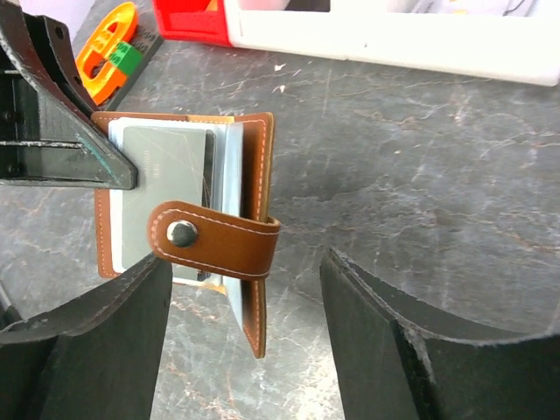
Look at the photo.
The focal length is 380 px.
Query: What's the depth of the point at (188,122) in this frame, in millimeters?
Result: 206 millimeters.
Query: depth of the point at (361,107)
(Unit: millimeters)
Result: 273 millimeters.
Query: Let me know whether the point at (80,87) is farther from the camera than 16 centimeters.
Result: Yes.
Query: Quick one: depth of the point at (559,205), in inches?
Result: 7.6 inches.
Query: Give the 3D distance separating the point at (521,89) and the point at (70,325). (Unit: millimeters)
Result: 249 millimeters.
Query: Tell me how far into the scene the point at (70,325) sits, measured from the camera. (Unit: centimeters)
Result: 7.0 centimeters.
